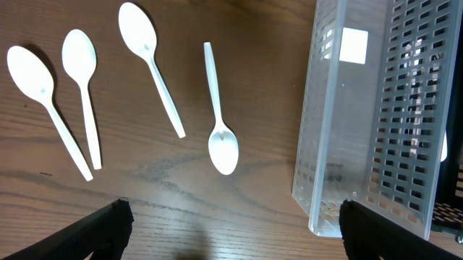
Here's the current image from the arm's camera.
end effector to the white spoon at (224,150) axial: 7.4 inches.
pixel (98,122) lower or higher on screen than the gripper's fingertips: Higher.
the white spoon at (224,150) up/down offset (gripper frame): Down 3.3 inches.
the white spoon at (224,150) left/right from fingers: Left 0.4 inches.
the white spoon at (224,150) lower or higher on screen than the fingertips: Higher.
